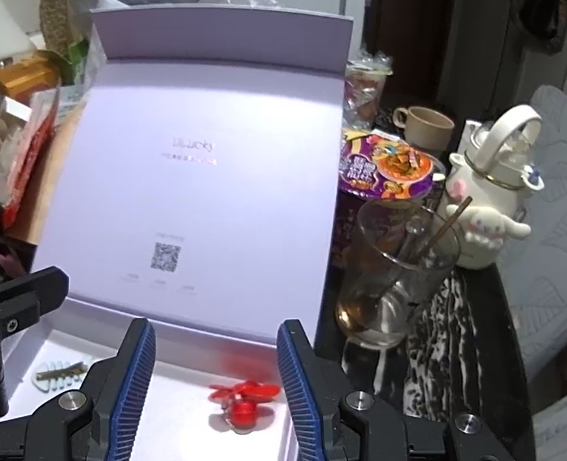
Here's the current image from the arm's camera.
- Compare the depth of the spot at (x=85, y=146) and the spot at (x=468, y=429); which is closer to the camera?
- the spot at (x=468, y=429)
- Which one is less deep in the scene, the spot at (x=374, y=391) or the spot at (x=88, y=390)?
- the spot at (x=88, y=390)
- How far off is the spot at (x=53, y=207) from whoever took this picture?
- around 25.8cm
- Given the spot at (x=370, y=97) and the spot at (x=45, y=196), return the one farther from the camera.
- the spot at (x=370, y=97)
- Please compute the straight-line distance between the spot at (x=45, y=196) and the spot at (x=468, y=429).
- around 32.2cm
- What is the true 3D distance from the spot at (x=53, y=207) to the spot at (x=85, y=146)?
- around 5.7cm
